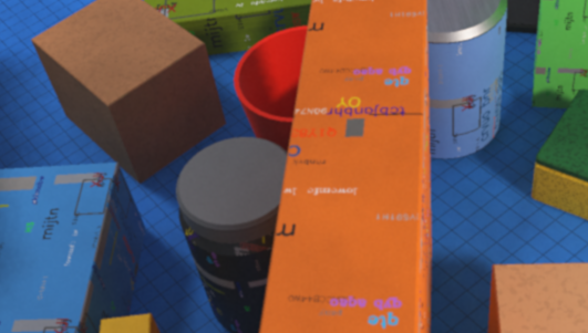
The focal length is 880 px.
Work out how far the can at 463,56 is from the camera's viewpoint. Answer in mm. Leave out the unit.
527
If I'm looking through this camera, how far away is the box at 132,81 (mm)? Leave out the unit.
575
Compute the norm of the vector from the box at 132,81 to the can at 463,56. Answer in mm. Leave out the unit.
213
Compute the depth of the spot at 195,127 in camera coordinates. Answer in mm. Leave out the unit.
628
